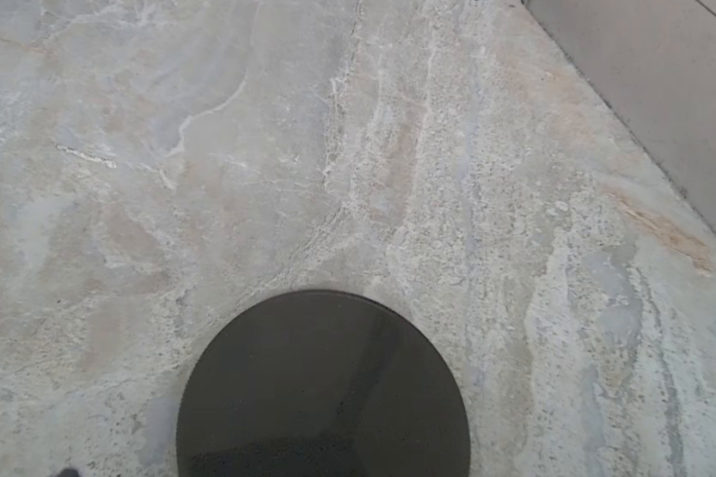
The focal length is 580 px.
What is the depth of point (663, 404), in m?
0.21
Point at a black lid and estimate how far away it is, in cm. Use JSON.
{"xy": [322, 433], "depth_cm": 16.8}
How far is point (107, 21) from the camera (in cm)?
32.0
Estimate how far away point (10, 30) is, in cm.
30.1
